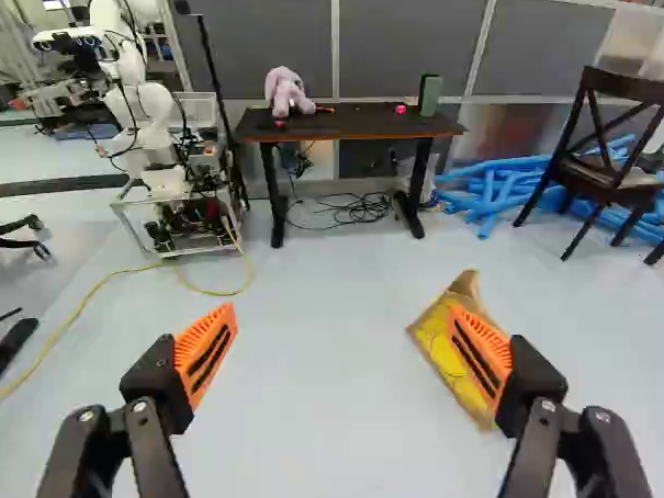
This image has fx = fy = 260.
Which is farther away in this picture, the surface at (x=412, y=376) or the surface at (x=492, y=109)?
surface at (x=492, y=109)
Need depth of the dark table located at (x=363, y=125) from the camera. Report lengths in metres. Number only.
1.31
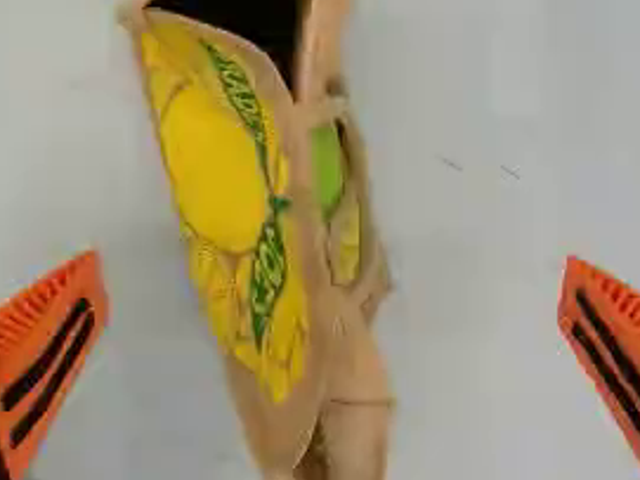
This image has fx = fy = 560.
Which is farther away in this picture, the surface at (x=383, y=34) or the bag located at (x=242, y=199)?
surface at (x=383, y=34)
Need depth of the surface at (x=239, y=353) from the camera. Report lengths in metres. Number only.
0.60
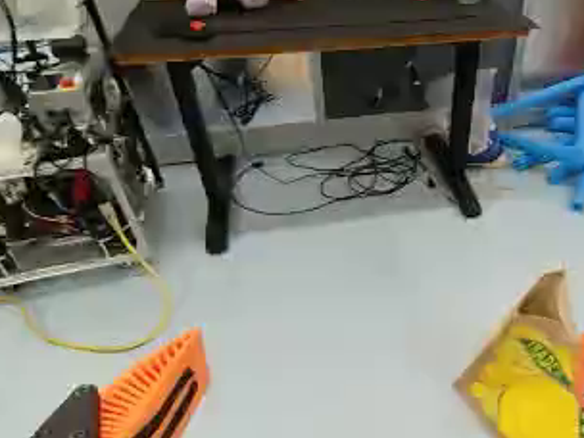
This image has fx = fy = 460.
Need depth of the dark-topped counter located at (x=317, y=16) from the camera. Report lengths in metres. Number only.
1.37
